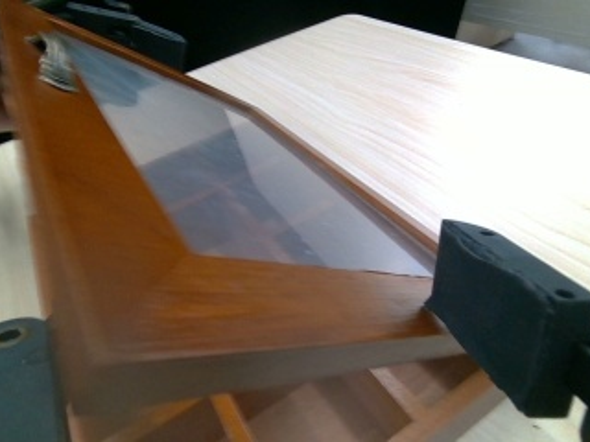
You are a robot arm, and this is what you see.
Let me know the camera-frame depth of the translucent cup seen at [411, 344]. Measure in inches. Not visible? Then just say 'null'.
null
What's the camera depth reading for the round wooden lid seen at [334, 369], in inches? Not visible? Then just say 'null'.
null
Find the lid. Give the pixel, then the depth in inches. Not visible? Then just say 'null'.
[179, 304], 2.5 inches
